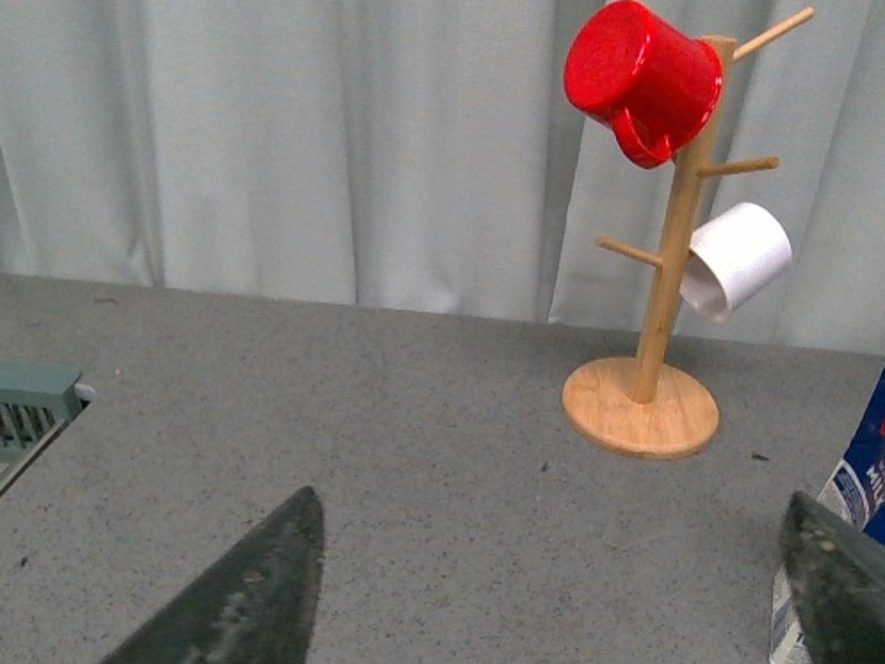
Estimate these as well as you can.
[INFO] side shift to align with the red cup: right: 8.5 cm
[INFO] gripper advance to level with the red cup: 35.3 cm
